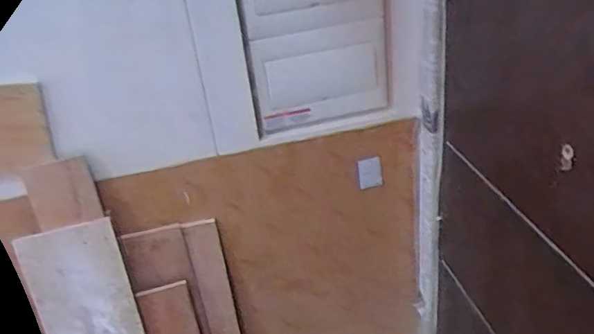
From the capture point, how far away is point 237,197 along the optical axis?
148.5 cm

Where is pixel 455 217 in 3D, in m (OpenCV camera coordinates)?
(0.440, 0.140, 1.494)

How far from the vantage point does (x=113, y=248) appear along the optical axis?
137.5 cm

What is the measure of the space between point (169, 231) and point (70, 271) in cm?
26.9

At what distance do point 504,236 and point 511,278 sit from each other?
108 millimetres

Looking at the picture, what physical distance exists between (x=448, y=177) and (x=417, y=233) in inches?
10.51

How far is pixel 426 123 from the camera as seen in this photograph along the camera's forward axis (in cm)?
145.3

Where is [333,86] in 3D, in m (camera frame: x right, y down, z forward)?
(0.099, -0.218, 1.464)

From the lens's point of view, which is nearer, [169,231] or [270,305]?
[169,231]

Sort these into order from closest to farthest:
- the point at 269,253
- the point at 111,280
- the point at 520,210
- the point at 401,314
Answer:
the point at 520,210 → the point at 111,280 → the point at 269,253 → the point at 401,314

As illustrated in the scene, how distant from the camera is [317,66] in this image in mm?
1441

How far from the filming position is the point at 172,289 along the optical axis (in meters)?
1.52

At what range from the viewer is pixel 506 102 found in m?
1.17

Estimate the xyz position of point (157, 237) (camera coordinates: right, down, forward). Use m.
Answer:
(-0.388, 0.195, 1.492)

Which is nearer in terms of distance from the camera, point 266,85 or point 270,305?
point 266,85

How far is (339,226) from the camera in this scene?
1.61m

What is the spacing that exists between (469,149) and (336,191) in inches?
15.17

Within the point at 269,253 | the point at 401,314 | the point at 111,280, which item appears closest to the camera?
the point at 111,280

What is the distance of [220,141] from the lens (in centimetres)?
152.7

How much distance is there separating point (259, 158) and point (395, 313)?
0.76 meters

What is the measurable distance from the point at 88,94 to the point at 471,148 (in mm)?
969

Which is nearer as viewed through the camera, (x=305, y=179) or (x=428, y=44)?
(x=428, y=44)

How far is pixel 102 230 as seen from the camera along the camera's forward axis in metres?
1.36
